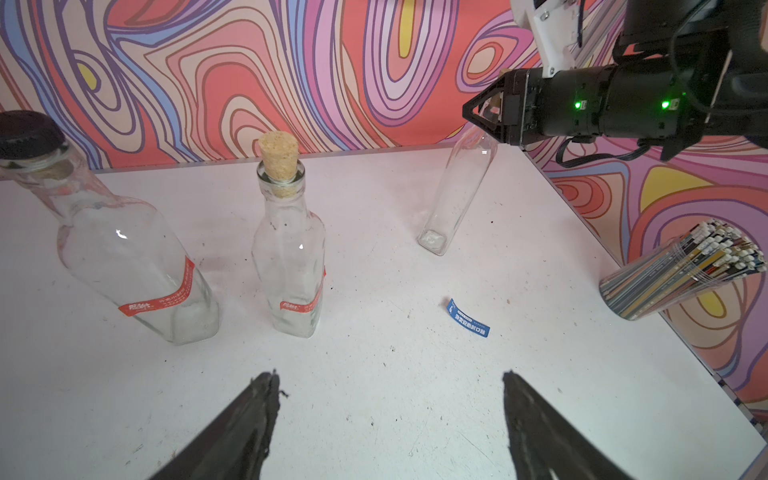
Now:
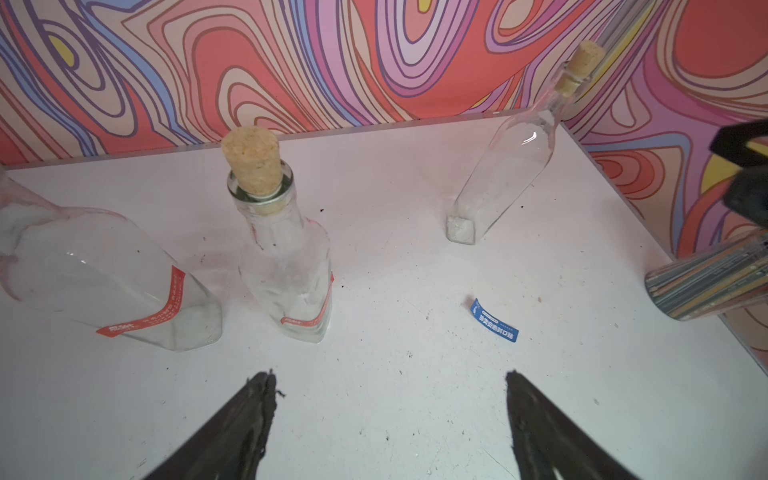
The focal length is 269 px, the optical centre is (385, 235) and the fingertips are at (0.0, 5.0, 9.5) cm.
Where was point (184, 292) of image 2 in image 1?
[193, 281]
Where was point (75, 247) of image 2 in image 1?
[122, 226]
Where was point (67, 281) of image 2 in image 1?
[110, 255]
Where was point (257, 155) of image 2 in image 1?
[283, 150]
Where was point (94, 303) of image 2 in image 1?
[125, 277]
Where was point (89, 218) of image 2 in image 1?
[132, 205]
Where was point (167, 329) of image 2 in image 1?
[168, 322]
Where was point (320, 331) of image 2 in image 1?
[312, 321]
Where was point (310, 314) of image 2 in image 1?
[306, 296]
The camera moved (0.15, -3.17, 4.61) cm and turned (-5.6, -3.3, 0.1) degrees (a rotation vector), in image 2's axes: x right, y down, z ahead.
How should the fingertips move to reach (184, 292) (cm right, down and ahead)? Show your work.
Match in image 1: (193, 281)
Lens distortion: small
Corrected for the turn = (193, 281) rotated by (5.6, 3.3, -0.1) degrees = (218, 253)
Disparity in y = 253 - 292 = -39 px
Pixels from centre = 253 - 235 = 18 px
Depth = (focal length × move down - pixels from centre × move ahead) / disparity = (269 × (-3.17) - 18 × 4.61) / (-39) = (-852.73 - 82.98) / (-39) = -935.71 / (-39) = 24.0 cm
Right of the camera ≈ -18.0 cm
Down from the camera ≈ 4.8 cm
Offset = (right, down, depth) - fingertips = (-18.0, 4.8, 24.0) - (0.0, 5.0, 9.5) = (-18.0, -0.2, 14.5) cm
Between the fingers? no
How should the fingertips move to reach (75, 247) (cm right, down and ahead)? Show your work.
Match in image 1: (122, 226)
Lens distortion: small
Corrected for the turn = (122, 226) rotated by (5.6, 3.3, -0.1) degrees = (149, 201)
Disparity in x = 149 - 75 = 74 px
Pixels from centre = 149 - 385 = -236 px
Depth = (focal length × move right - pixels from centre × move ahead) / disparity = (269 × 0.15 - (-236) × 4.61) / 74 = (40.35 - (-1087.96)) / 74 = 1128.31 / 74 = 15.2 cm
Right of the camera = (x - centre x) × depth / focal length = (75 - 385) × 15.2 / 269 = -17.5 cm
Down from the camera = (y - centre y) × depth / focal length = (247 - 235) × 15.2 / 269 = 0.7 cm
Offset = (right, down, depth) - fingertips = (-17.5, 0.7, 15.2) - (0.0, 5.0, 9.5) = (-17.5, -4.3, 5.7) cm
Between the fingers? no
